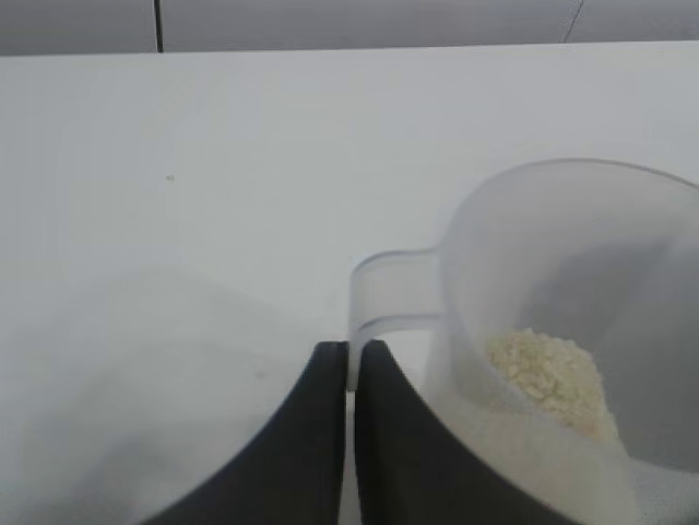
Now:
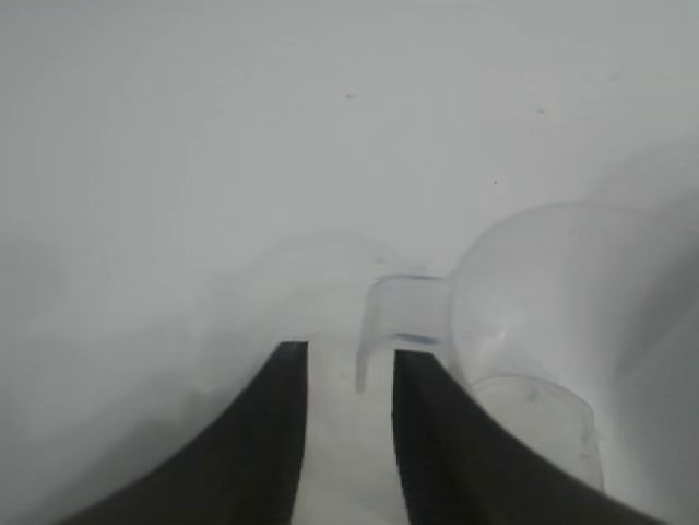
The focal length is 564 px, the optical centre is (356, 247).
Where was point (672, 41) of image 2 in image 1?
[458, 123]
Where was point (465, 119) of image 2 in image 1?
[309, 213]
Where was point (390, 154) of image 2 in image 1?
[243, 261]
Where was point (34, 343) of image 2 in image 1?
out of view
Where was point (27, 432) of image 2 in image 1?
out of view
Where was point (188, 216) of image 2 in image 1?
[5, 380]
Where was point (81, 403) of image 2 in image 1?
out of view
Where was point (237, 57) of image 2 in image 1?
[22, 161]
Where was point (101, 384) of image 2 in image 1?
out of view
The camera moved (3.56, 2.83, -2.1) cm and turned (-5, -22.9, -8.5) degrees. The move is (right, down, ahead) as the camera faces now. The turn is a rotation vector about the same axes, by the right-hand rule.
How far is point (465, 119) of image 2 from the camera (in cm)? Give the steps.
In image 1: (309, 213)
Lens distortion: small
Corrected for the turn = (309, 213) rotated by (5, 22.9, 8.5) degrees = (551, 170)
Shift in x = 551 − 465 = 86 px
Pixels from centre = 551 − 356 = 195 px
Depth = (focal length × move right − pixels from centre × move ahead) / shift = (564 × 3.56 − 195 × (-2.1)) / 86 = (2007.84 − (-409.5)) / 86 = 2417.34 / 86 = 28.1 cm
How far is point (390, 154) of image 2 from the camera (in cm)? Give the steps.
In image 1: (243, 261)
Lens distortion: small
Corrected for the turn = (243, 261) rotated by (5, 22.9, 8.5) degrees = (474, 211)
Shift in x = 474 − 390 = 84 px
Pixels from centre = 474 − 356 = 118 px
Depth = (focal length × move right − pixels from centre × move ahead) / shift = (564 × 3.56 − 118 × (-2.1)) / 84 = (2007.84 − (-247.8)) / 84 = 2255.64 / 84 = 26.9 cm
